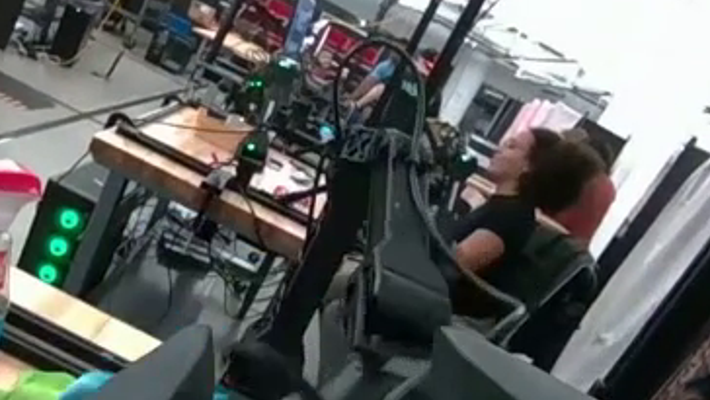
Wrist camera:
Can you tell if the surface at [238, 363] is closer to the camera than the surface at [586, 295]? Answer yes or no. Yes.
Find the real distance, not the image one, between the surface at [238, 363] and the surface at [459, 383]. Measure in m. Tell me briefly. They're about 0.60m apart.
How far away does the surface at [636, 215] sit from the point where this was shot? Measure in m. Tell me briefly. Approximately 4.15m.
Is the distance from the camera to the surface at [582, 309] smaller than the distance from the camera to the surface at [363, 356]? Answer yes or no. No.
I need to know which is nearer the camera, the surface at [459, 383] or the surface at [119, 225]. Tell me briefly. Pretty sure it's the surface at [459, 383].
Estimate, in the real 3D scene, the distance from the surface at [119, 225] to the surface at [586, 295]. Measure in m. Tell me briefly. Best guess: 1.70m.
